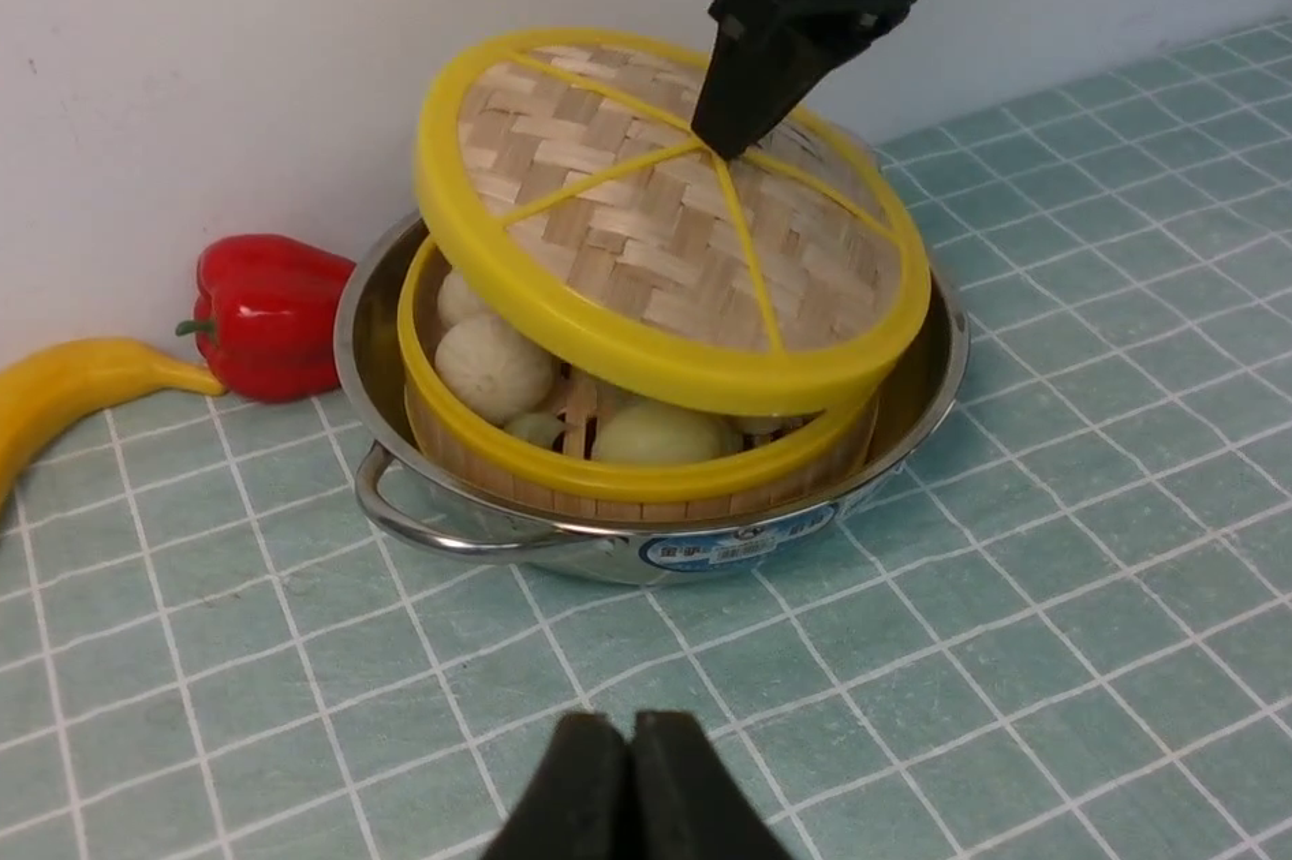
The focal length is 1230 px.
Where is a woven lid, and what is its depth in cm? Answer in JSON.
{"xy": [719, 280], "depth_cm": 45.0}
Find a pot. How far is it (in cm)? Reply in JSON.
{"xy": [615, 549], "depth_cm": 46.7}
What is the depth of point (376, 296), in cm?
54.8
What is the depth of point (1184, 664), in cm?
49.8
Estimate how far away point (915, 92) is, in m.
0.769
